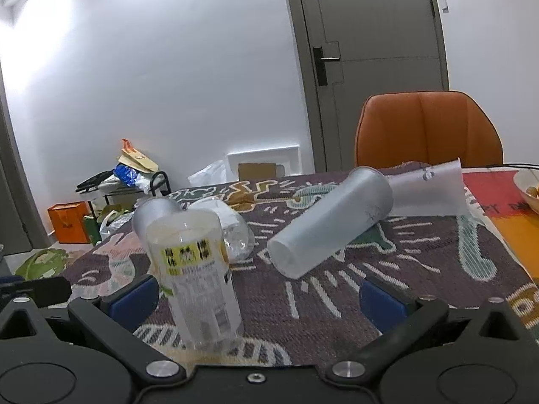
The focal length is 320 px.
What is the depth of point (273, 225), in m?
0.500
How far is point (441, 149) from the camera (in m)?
0.812
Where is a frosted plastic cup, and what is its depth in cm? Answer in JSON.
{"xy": [364, 198], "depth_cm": 39.4}
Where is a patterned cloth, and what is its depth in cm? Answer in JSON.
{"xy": [310, 319], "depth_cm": 29.2}
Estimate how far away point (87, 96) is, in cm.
196.9
